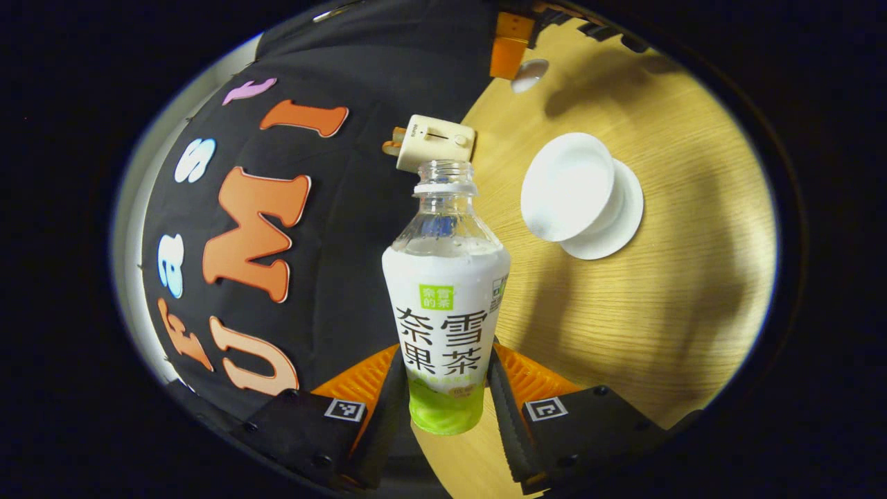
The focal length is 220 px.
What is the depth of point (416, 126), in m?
0.41
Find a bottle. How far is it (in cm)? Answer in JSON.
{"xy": [445, 258], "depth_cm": 8.5}
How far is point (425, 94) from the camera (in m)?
0.64
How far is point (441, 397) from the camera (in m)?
0.11
